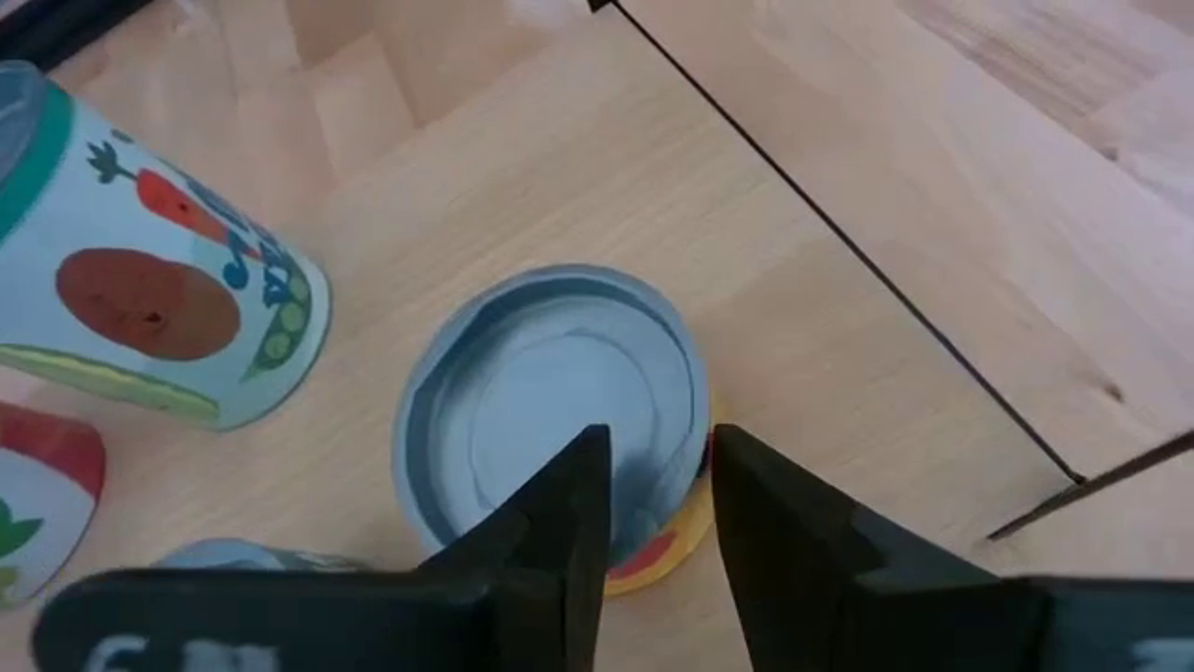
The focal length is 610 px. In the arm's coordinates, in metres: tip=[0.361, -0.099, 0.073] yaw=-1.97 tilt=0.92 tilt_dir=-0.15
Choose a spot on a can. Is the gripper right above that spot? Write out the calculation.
Can: pixel (172, 307)
Where the gripper would land: (658, 448)
Error right in the picture ≈ -0.115 m
Error up in the picture ≈ 0.044 m
Picture right, in the arm's axes = (cos(yaw), sin(yaw)) = (cos(-1.97), sin(-1.97)) = (-0.389, -0.921)
Picture up, in the arm's axes = (-sin(yaw), cos(yaw)) = (0.921, -0.389)
Move = error right * picture right + error up * picture up = -0.115 * (-0.389, -0.921) + 0.044 * (0.921, -0.389) = (0.085, 0.089) m
Target = tip + move = (0.361, -0.099) + (0.085, 0.089) = (0.446, -0.010) m
Distance to move = sqrt(0.085^2 + 0.089^2) = 0.123 m
Lined up (within 0.02 m)? 0.123 >= 0.02, so no
